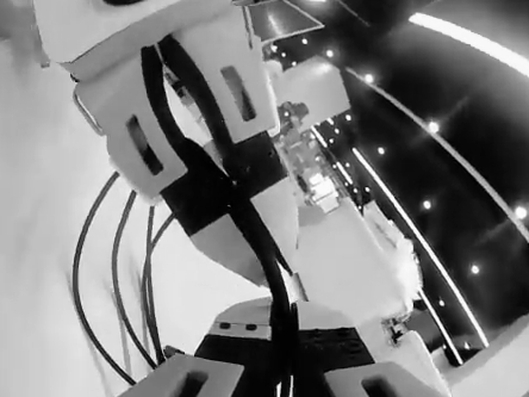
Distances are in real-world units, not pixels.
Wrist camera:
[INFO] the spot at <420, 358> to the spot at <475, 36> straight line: 85.3 inches
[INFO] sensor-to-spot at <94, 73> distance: 3.1 inches
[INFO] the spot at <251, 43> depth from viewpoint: 3.8 inches
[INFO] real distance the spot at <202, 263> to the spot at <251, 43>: 11.6 inches
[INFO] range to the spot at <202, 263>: 13.0 inches
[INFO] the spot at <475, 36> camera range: 43.8 inches
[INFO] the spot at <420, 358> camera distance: 17.0 inches
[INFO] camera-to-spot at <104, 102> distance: 3.4 inches
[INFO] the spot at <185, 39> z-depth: 3.5 inches
